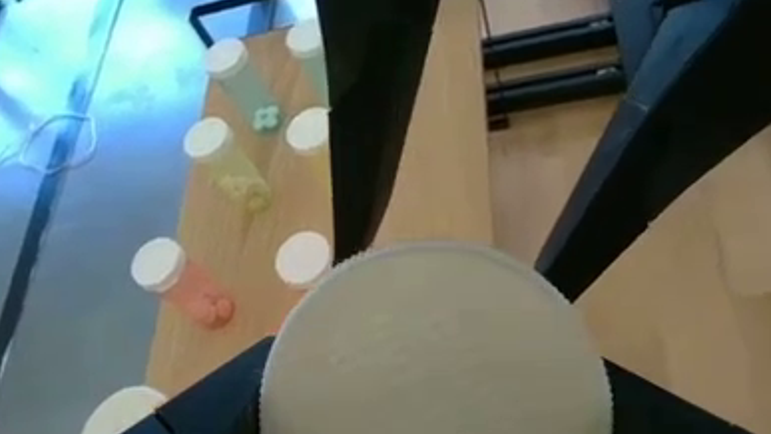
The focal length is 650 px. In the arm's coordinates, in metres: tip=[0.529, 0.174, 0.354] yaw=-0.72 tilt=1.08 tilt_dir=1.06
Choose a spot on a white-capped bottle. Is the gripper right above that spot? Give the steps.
White-capped bottle: at (435, 407)
Spot straight below the gripper: (425, 372)
Gap right in the image ~ 0.004 m
Gap up in the image ~ -0.012 m
Image right, in the arm's axes = (cos(yaw), sin(yaw)) = (cos(-0.72), sin(-0.72)) = (0.752, -0.659)
Image up, in the arm's axes = (-sin(yaw), cos(yaw)) = (0.659, 0.752)
Move = gap right * image right + gap up * image up = 0.004 * (0.752, -0.659) + (-0.012) * (0.659, 0.752) = (-0.005, -0.012) m
New position = tip + move = (0.529, 0.174) + (-0.005, -0.012) = (0.524, 0.162) m
Distance to move = sqrt((-0.005)**2 + (-0.012)**2) = 0.013 m
Lined up (within 0.02 m)? 0.013 < 0.02, so yes
